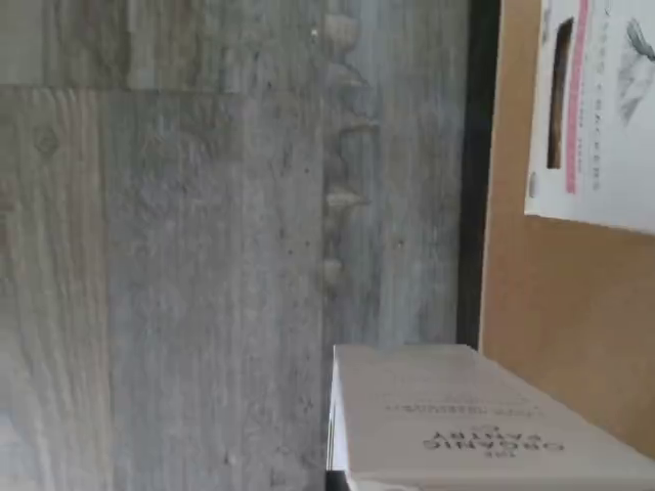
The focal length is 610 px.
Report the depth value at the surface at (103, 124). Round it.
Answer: 16 in
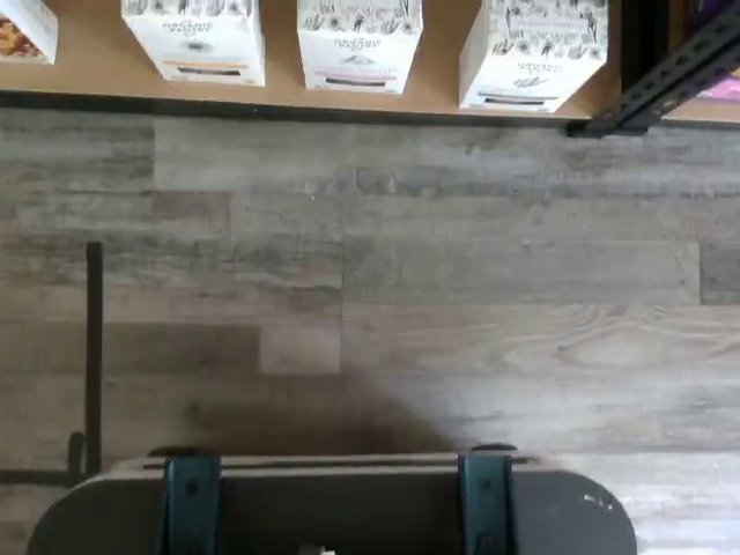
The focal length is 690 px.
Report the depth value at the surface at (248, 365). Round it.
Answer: 36 in
